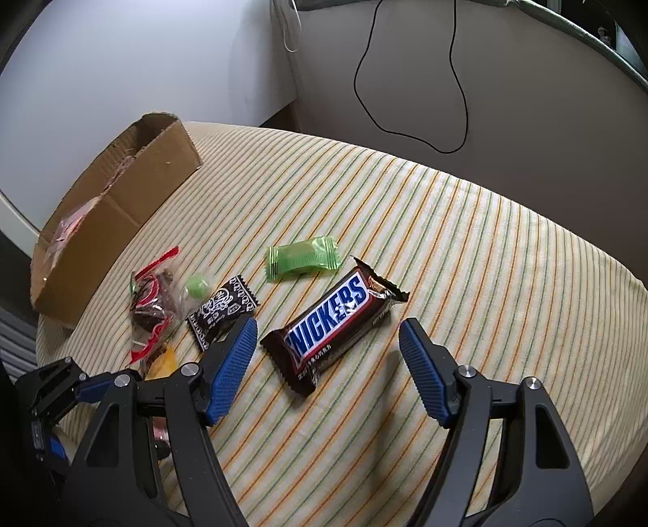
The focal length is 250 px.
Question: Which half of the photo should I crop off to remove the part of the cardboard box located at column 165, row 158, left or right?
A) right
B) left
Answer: B

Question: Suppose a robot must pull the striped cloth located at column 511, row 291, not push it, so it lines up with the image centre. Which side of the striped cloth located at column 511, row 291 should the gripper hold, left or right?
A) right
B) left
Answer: B

